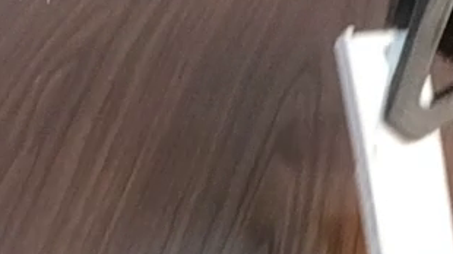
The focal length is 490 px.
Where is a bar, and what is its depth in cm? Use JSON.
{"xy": [395, 183], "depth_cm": 17.5}
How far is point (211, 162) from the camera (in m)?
0.325
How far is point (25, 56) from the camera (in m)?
0.366
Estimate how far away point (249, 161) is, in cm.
32.7
